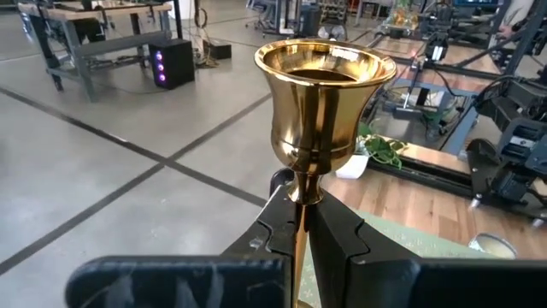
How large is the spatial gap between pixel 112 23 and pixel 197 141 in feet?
6.98

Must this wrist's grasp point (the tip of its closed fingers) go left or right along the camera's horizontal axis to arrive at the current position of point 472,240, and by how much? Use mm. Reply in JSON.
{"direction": "right", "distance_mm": 335}

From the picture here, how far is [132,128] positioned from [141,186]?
2.828 ft

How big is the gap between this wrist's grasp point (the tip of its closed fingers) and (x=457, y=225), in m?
0.56

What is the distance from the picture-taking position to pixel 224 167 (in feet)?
6.72

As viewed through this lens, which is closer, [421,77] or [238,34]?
[421,77]

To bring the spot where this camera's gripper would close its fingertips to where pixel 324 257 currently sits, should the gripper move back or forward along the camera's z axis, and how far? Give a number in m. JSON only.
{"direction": "back", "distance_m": 0.036}

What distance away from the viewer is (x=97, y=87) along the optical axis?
309.5cm

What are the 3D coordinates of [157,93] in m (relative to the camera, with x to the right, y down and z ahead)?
(-1.330, -0.711, 3.121)

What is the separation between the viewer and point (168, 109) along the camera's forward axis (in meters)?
2.79

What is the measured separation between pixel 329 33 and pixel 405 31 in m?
3.48

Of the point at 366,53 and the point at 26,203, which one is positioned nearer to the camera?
the point at 366,53

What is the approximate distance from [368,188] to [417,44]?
1741 mm

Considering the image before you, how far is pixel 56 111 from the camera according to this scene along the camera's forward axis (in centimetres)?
257.0

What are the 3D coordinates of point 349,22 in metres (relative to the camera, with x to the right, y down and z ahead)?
(1.457, -2.641, 5.437)

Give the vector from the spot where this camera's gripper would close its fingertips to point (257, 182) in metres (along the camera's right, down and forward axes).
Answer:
(-0.132, 0.161, 1.813)

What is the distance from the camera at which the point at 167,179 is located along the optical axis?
1.87 metres

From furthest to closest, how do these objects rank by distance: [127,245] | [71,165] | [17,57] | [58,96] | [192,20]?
[192,20] > [17,57] > [58,96] > [71,165] > [127,245]

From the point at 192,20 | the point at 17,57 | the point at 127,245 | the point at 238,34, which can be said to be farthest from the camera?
the point at 238,34

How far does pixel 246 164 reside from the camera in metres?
2.10

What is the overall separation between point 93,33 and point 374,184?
3350 millimetres

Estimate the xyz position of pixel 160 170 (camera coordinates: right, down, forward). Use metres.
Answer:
(-0.807, 0.099, 1.939)

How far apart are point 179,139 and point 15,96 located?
1.96 meters

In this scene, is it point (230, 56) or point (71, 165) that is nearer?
point (71, 165)

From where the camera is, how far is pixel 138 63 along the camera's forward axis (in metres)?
3.83

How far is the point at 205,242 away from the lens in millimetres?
1462

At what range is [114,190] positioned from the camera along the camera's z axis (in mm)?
1732
